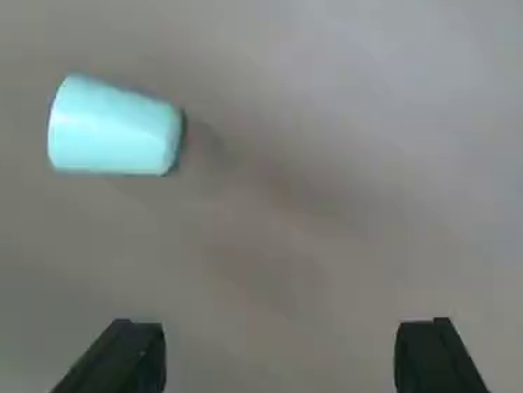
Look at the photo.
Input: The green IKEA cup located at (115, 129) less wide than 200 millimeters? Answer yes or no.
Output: Yes
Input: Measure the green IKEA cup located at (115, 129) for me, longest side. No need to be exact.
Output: 98 millimeters
